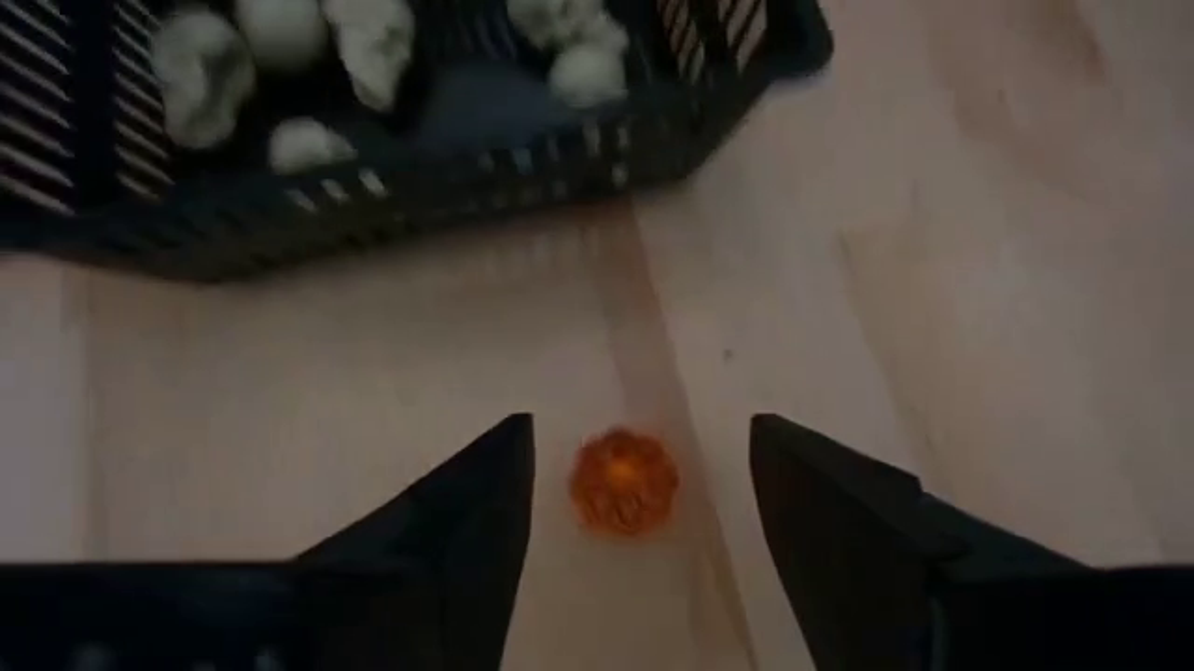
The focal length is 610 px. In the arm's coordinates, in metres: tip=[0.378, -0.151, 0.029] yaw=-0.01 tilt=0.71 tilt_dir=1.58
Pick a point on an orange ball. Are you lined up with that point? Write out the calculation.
Orange ball: at (624, 485)
Where the gripper would land if lowered vertically: (649, 469)
Error right in the image: about -0.006 m
Error up in the image: about -0.003 m
Image right, in the arm's axes = (cos(yaw), sin(yaw)) = (cos(-0.01), sin(-0.01)) = (1.000, -0.010)
Image up, in the arm's axes = (-sin(yaw), cos(yaw)) = (0.010, 1.000)
Move = error right * image right + error up * image up = -0.006 * (1.000, -0.010) + (-0.003) * (0.010, 1.000) = (-0.006, -0.003) m
Goal = tip + move = (0.378, -0.151) + (-0.006, -0.003) = (0.372, -0.154) m
Distance to move = sqrt((-0.006)^2 + (-0.003)^2) = 0.007 m
Lined up (within 0.02 m)? 0.007 < 0.02, so yes
